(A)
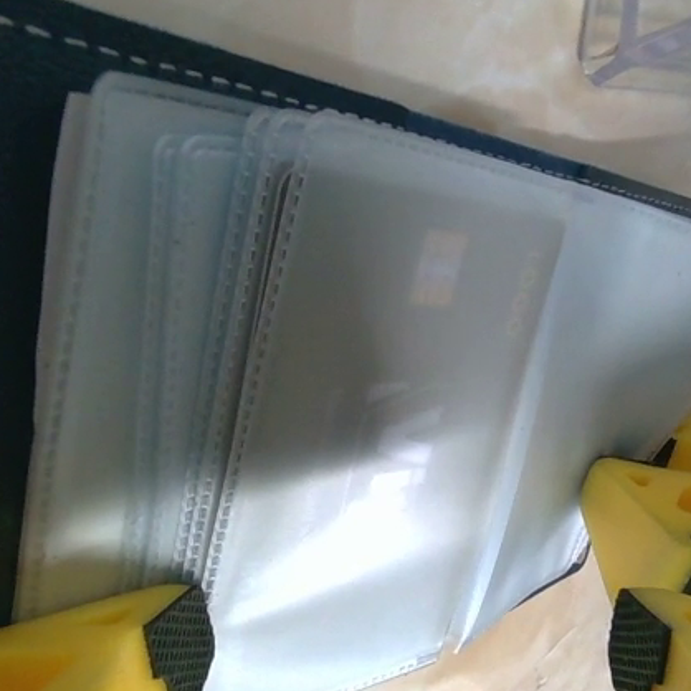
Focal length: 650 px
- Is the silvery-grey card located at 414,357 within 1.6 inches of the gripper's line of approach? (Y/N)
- Y
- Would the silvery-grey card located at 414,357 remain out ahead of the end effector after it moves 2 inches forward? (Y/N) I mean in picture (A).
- N
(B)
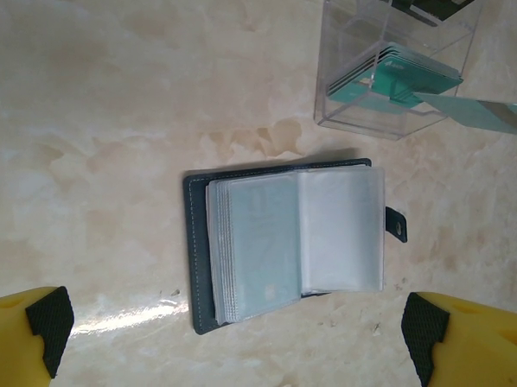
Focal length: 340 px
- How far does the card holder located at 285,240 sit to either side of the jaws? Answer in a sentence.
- The side-to-side move that centers the gripper on the card holder located at 285,240 is 1.3 inches to the right.
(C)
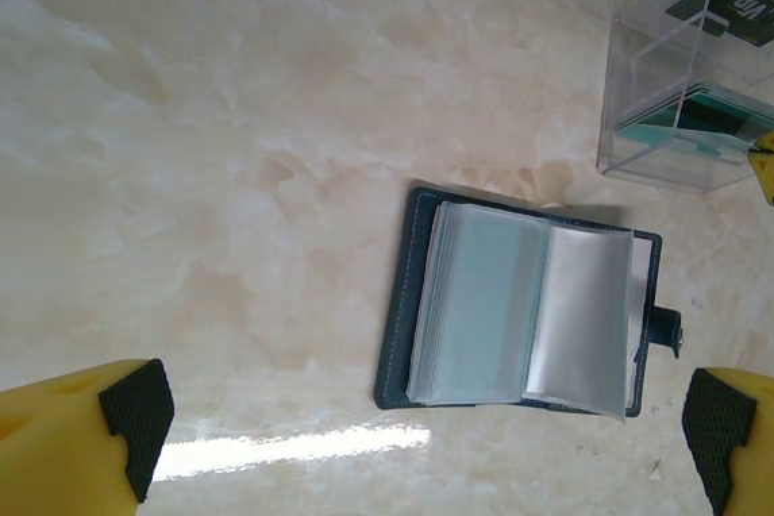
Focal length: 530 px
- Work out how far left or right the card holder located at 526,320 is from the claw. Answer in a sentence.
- Seen from the wrist camera, the card holder located at 526,320 is offset from the fingertips by 2.0 inches to the right.
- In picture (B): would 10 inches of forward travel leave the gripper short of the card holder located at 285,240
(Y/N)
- N
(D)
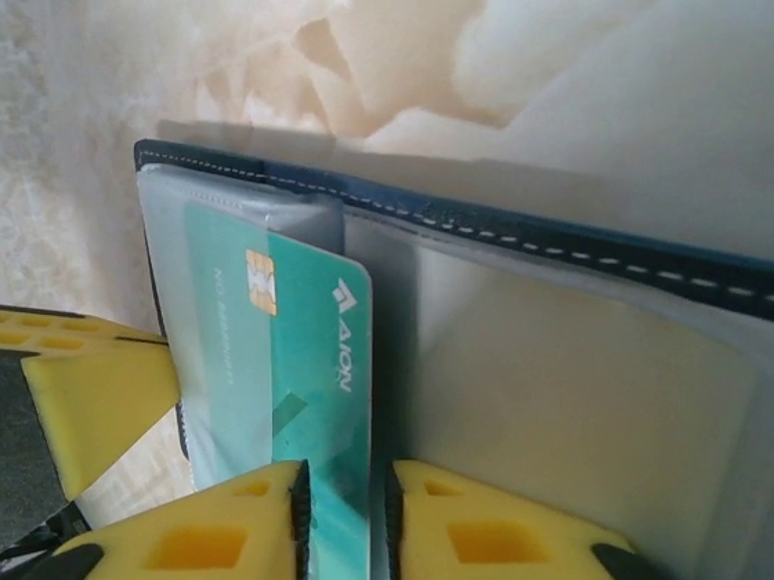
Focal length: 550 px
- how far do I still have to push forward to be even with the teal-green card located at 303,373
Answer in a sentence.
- For the fingertips to be even with the teal-green card located at 303,373, the arm must advance 0.4 inches.
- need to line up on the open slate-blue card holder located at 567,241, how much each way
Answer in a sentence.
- Pointing the fingers straight at the open slate-blue card holder located at 567,241 calls for a shift of 1.1 inches to the right and 1.9 inches up.
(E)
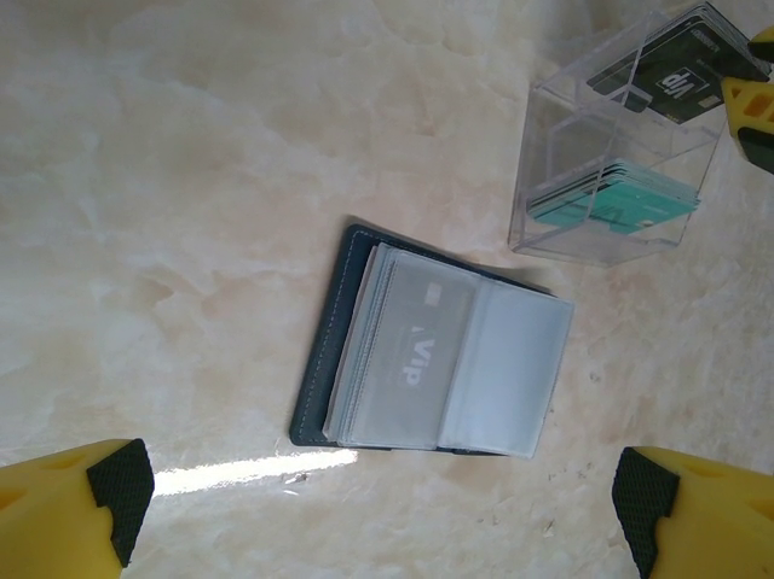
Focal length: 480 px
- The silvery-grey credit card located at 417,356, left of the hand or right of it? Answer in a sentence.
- Aligning the TCP with the silvery-grey credit card located at 417,356 requires a shift to the right.
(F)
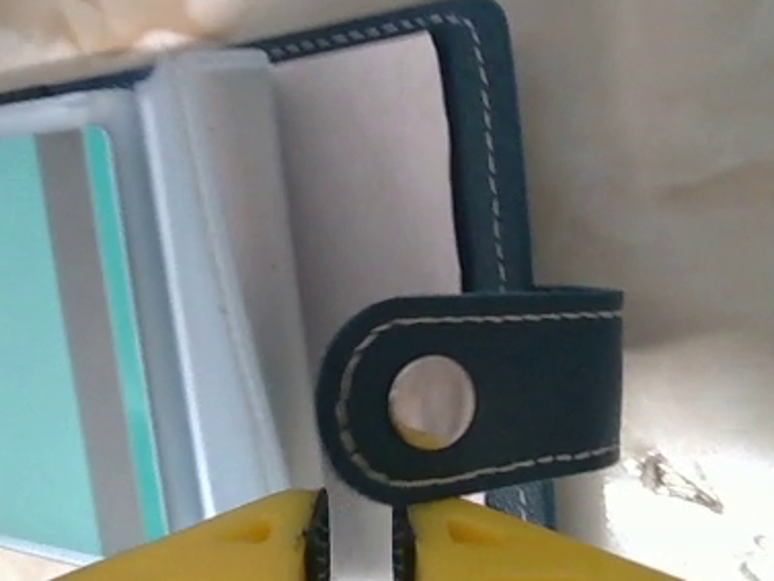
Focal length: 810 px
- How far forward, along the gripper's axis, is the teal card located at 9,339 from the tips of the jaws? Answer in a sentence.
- The gripper's remaining advance to be level with the teal card located at 9,339 is 2.9 inches.
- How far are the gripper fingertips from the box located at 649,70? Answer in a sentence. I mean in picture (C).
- The straight-line distance between the gripper tips and the box located at 649,70 is 11.7 inches.
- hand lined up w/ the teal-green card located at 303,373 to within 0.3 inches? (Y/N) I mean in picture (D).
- N
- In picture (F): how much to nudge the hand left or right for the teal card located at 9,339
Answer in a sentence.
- The lateral move that lines the hand up with the teal card located at 9,339 is 2.9 inches to the left.
